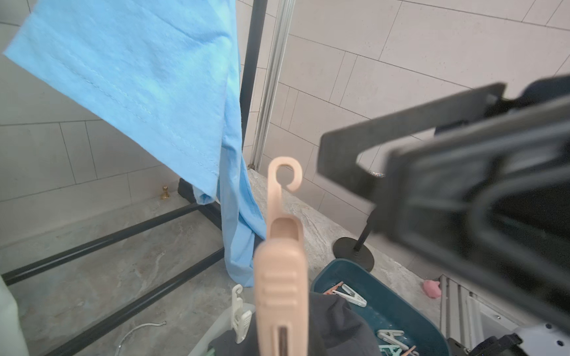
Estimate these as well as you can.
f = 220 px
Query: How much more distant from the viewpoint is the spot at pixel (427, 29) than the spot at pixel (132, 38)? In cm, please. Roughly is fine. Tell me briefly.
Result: Looks like 41 centimeters.
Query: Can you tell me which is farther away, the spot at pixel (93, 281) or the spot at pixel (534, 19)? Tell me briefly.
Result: Farther: the spot at pixel (534, 19)
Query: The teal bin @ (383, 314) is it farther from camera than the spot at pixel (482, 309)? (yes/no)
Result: No.
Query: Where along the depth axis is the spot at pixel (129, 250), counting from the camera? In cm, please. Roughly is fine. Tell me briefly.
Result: It's roughly 43 centimeters from the lens.
